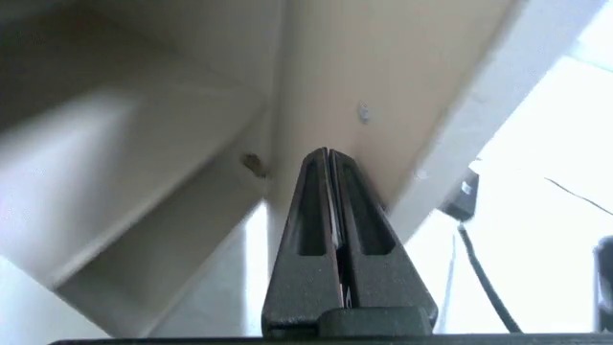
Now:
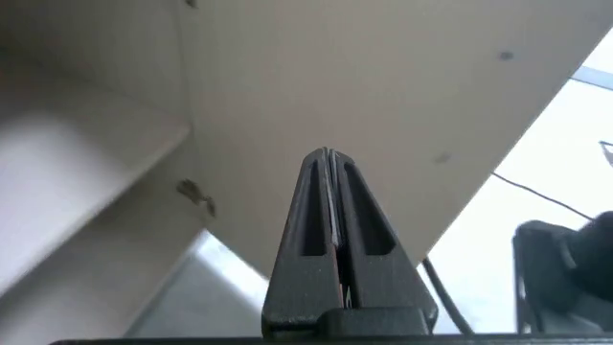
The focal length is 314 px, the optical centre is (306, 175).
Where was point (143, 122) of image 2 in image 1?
[232, 97]
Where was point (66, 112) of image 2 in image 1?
[164, 81]
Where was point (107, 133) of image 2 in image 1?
[201, 104]
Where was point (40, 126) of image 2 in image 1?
[143, 91]
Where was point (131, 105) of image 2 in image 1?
[220, 80]
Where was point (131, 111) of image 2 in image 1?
[221, 85]
